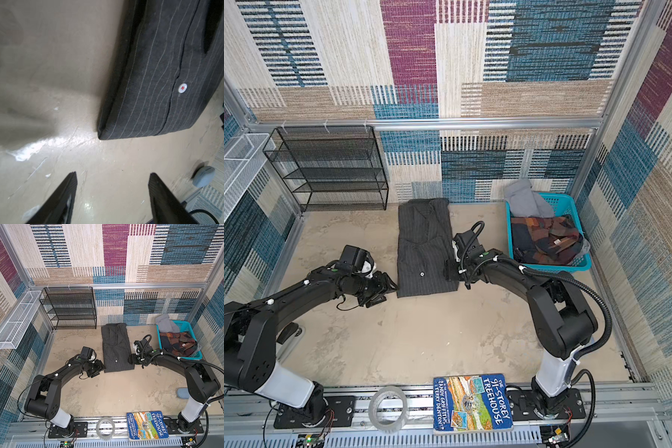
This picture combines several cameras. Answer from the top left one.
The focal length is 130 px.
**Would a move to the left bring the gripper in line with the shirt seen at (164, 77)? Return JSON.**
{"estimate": false}

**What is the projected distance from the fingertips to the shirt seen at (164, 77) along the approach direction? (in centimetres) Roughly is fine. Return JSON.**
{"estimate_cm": 6}

